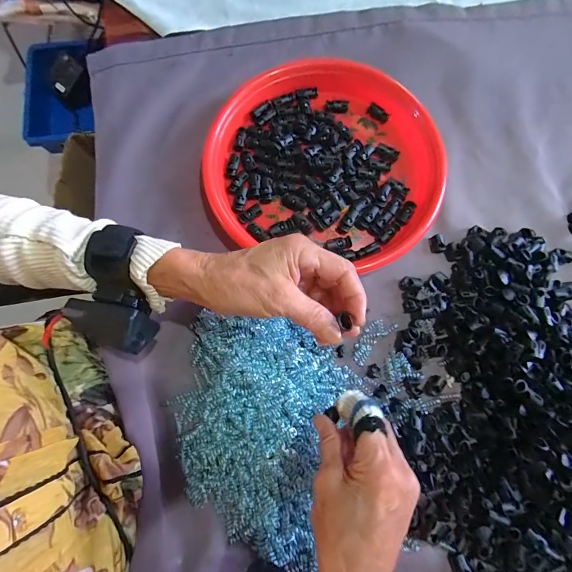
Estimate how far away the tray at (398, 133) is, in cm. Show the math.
Opposite edges: (201, 166), (447, 166)
Actual span ≈ 27.9 cm
Span in the image = 447 − 201 = 246 px
Focal length ≈ 340 px
Depth = focal length × actual span / span in the image = 340 × 27.9 / 246 = 38.6 cm
